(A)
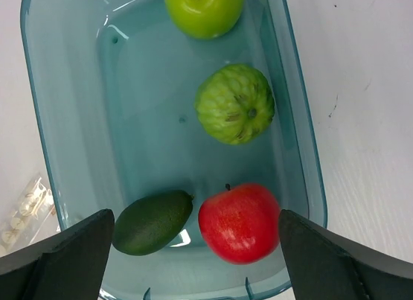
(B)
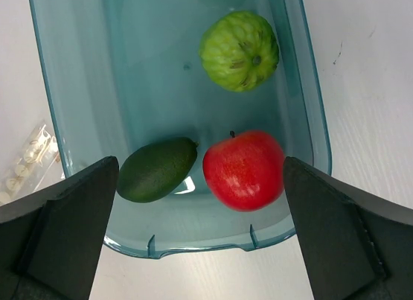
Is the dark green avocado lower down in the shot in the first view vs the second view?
yes
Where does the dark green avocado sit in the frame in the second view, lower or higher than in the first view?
higher
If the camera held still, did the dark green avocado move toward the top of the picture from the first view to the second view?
yes
